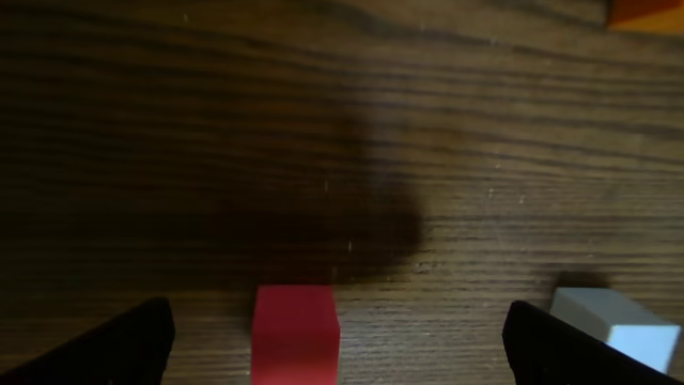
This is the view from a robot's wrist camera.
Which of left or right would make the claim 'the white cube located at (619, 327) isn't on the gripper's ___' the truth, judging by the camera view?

left

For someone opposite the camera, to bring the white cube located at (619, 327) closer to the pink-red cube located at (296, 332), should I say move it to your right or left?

right

